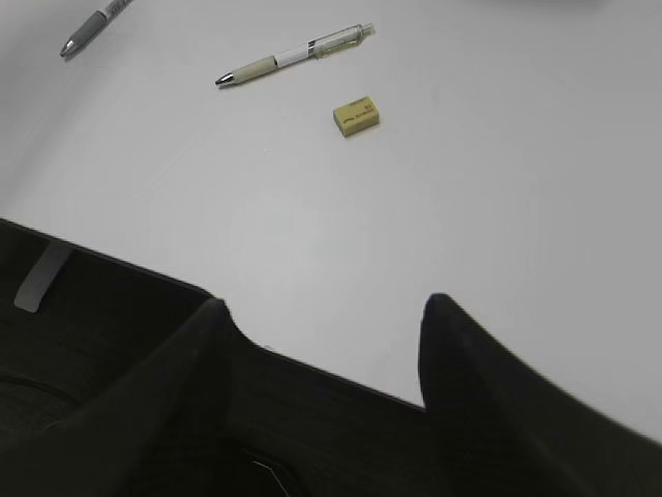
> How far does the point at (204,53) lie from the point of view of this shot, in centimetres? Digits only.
44.4
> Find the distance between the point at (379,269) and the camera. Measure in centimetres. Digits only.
34.7
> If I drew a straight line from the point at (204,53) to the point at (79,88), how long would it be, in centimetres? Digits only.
10.9
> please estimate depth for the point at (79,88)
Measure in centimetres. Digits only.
43.4
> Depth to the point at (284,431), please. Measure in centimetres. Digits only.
100.5
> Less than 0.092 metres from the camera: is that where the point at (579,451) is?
Yes.
